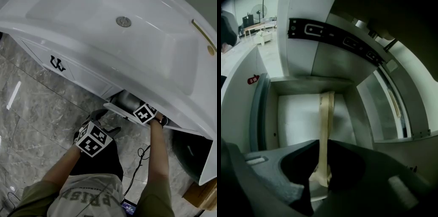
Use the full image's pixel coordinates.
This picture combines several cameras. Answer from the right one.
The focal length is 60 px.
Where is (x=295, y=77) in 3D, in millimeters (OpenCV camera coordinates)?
(-75, -70, 122)

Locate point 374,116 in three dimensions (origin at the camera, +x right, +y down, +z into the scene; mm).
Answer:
(280, 48, 358)

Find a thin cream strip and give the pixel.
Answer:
(324, 126)

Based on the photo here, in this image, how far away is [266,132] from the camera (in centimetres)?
7.0

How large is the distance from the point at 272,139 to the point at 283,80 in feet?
0.398

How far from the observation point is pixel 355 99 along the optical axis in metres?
0.180

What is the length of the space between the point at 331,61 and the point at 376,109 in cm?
38.3

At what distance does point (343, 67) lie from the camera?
0.452 feet

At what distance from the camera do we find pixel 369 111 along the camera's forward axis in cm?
36.4

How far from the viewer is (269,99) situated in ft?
0.312

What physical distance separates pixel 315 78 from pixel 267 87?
10.4cm

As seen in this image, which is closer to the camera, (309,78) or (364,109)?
(309,78)

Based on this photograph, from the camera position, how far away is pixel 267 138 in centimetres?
7.0

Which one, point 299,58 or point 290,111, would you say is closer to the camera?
point 299,58

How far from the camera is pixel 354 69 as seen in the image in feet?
0.488

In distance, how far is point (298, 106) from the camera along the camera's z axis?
158 mm

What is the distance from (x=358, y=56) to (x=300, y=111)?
18.9 centimetres

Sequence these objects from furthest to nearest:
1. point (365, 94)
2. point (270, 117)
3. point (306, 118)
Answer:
point (365, 94), point (306, 118), point (270, 117)
